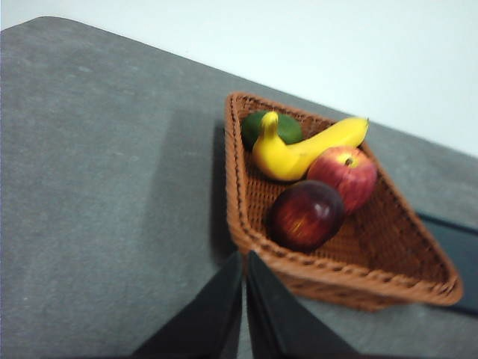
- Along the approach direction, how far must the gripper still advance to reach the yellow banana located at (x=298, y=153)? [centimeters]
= 25.9
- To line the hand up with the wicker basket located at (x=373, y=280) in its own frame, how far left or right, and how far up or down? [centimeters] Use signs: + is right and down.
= (9.4, 8.7)
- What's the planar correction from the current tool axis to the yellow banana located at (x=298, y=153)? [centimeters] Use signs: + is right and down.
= (5.9, 3.4)
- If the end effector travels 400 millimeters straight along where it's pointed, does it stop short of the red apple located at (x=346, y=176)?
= Nope
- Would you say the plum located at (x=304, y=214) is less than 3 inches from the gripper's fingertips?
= Nope
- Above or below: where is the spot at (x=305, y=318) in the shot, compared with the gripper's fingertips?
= Below
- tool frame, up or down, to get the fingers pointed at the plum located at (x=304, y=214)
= down
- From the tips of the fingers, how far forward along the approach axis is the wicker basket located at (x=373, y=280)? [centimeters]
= 10.6
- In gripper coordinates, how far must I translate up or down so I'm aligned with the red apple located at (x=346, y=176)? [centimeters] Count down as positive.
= 4.5
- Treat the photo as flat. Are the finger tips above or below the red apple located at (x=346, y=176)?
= Below
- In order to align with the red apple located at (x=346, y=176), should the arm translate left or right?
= right
